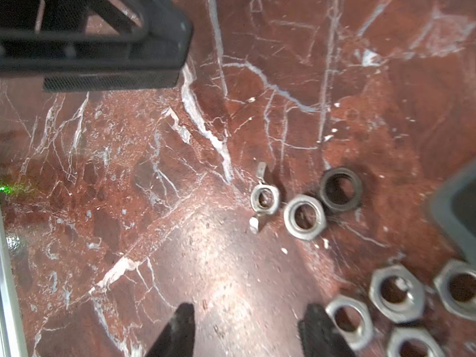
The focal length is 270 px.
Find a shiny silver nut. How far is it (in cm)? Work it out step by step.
Position in the image: (405, 306)
Edge pixels: (380, 311), (415, 276)
Span in the image = √((415 − 380)² + (311 − 276)²) = 49 px
Real span ≈ 2.4 cm
Depth = focal length × real span ÷ span in the image = 270 × 2.4 ÷ 49 = 13.2 cm
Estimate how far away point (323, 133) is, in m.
0.173
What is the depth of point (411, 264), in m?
0.146
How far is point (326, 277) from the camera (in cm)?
16.0
